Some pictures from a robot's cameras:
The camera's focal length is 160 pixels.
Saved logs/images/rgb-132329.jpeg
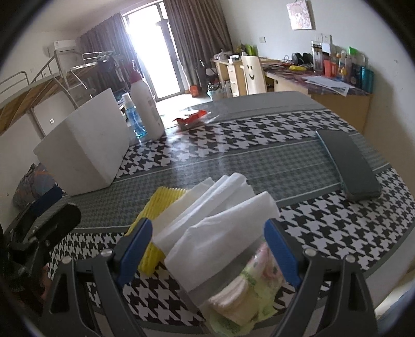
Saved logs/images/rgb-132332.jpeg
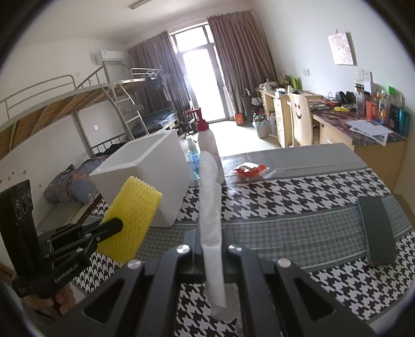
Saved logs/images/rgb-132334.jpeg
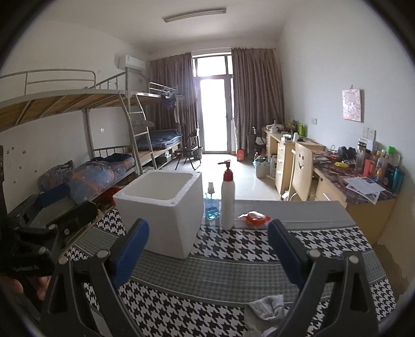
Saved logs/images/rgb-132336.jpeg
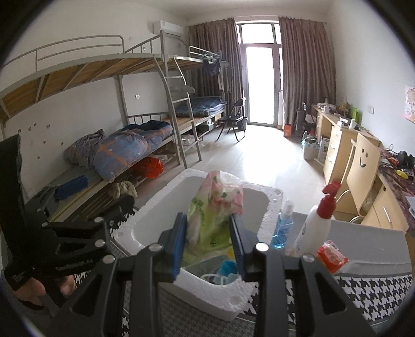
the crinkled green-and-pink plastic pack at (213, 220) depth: 0.11m
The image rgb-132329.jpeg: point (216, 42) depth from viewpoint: 2.57m
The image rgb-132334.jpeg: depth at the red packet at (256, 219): 0.44m
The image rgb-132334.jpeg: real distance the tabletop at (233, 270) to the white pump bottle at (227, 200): 0.18m
